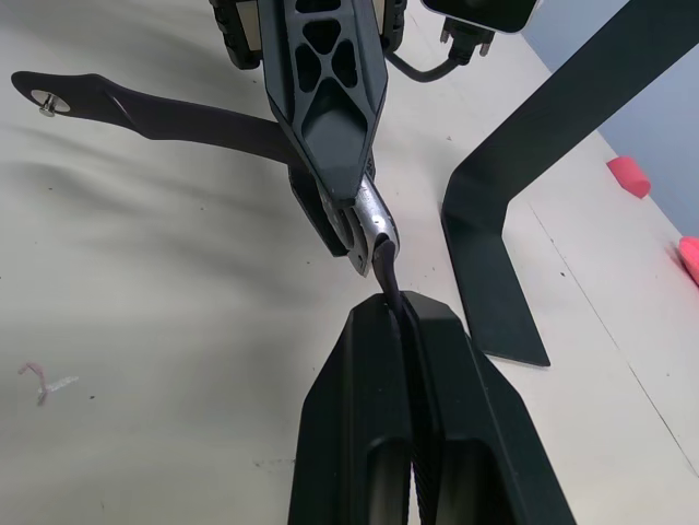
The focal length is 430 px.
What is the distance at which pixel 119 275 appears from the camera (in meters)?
0.13

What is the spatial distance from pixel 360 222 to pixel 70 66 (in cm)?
15.0

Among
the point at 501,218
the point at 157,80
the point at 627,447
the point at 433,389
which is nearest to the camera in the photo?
the point at 433,389

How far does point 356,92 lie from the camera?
0.09 metres

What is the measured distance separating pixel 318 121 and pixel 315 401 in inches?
2.31

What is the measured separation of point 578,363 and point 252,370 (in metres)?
0.20

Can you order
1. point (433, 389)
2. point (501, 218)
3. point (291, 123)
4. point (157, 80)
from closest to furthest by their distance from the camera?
point (433, 389) → point (291, 123) → point (157, 80) → point (501, 218)

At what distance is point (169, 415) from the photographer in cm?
11.7

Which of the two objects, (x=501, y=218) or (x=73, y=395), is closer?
(x=73, y=395)

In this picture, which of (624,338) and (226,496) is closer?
(226,496)

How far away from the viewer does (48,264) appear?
0.12 meters

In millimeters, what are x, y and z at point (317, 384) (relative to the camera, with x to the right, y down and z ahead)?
(-5, 20, 71)

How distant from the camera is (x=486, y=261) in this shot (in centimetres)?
25.8

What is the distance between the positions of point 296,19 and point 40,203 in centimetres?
9.8

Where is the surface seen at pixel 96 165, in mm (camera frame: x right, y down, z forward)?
(-89, -34, 149)

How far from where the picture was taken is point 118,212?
5.64 inches

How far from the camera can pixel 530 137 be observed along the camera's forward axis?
240 mm

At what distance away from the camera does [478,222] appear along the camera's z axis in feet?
0.90

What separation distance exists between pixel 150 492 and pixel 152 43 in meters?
0.20

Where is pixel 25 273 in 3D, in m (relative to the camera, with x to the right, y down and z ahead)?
(-0.089, 0.003, 0.117)

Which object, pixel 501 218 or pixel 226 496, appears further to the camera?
pixel 501 218

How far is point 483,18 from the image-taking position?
0.17 meters

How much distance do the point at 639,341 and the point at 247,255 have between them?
0.30m
